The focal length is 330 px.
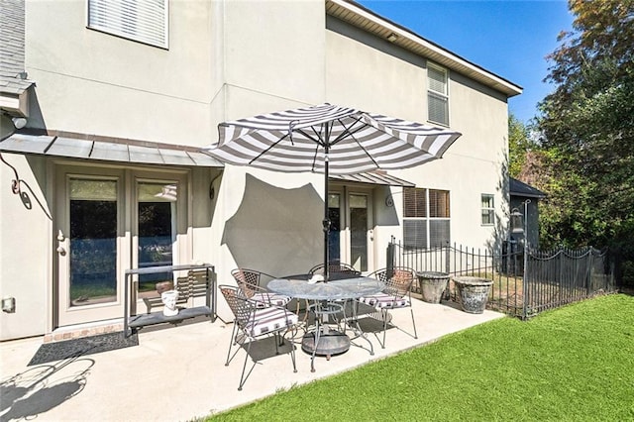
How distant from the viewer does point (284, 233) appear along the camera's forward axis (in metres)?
6.62

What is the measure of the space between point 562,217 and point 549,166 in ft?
12.8

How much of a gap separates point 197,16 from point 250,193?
387 cm

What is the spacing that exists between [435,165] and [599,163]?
7.58m

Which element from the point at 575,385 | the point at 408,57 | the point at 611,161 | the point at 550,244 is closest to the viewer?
the point at 575,385

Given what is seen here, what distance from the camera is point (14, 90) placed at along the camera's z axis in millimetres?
4609

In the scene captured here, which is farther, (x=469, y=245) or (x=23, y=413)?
(x=469, y=245)

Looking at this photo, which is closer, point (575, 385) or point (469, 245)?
point (575, 385)

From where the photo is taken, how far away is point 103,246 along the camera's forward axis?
5.75m

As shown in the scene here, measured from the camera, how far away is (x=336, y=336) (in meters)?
4.76

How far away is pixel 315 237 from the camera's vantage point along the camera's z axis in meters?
7.05

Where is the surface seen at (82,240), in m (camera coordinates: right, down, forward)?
(-4.03, 0.50, 5.61)

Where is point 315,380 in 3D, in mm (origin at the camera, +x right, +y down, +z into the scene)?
(-18, 2032, 3904)

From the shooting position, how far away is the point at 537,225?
46.6ft

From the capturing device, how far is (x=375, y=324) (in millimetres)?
5844

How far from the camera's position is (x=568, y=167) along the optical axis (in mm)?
14992

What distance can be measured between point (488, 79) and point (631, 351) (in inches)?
386

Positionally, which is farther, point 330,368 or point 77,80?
point 77,80

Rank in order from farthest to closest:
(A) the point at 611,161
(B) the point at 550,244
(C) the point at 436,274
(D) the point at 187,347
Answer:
(B) the point at 550,244, (A) the point at 611,161, (C) the point at 436,274, (D) the point at 187,347

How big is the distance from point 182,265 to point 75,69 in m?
3.81

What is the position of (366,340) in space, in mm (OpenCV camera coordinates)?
(766, 2019, 5098)

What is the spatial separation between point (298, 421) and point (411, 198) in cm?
771

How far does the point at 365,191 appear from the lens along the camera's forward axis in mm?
9055
